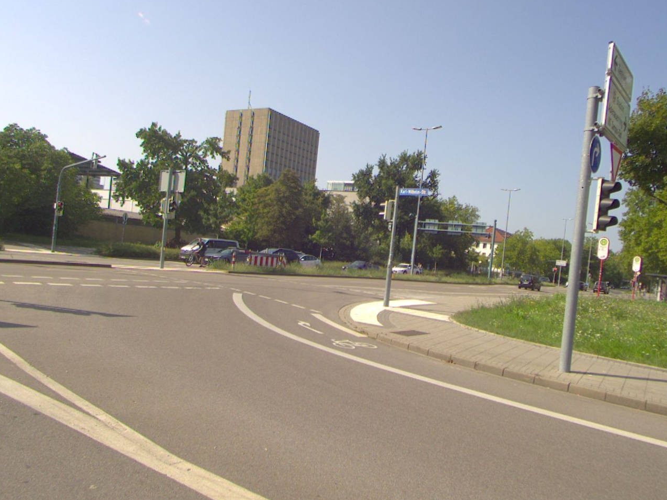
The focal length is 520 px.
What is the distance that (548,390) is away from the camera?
7.60 meters

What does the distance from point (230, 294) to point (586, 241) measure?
9.43m

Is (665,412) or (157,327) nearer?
(665,412)

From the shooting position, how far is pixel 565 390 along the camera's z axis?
7789 millimetres

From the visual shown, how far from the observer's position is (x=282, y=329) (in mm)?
10326

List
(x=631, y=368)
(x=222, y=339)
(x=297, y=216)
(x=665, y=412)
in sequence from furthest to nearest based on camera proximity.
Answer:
(x=297, y=216) > (x=631, y=368) > (x=222, y=339) > (x=665, y=412)

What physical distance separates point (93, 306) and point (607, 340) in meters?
10.8

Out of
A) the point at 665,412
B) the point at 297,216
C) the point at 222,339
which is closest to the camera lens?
the point at 665,412

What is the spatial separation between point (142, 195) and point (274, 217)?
59.7 feet

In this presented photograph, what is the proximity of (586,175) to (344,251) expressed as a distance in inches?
2641

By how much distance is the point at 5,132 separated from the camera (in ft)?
123

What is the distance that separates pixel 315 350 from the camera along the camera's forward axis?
8.51 m

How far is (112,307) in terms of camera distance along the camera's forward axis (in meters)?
10.3

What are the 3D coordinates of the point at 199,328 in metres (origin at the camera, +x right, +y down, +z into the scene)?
(-2.38, 1.35, 9.16)

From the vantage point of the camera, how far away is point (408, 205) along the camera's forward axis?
79797mm

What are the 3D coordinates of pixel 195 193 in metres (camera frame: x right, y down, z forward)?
(-12.37, -4.86, 47.04)

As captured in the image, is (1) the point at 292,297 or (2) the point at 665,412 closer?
(2) the point at 665,412

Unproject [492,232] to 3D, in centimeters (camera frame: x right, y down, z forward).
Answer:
(2011, -207, 6555)

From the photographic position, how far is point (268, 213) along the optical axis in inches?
2598

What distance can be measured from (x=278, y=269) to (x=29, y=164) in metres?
20.2

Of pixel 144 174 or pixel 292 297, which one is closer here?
pixel 292 297

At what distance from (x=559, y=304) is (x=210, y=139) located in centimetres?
4254

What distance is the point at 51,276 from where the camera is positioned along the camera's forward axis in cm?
1467
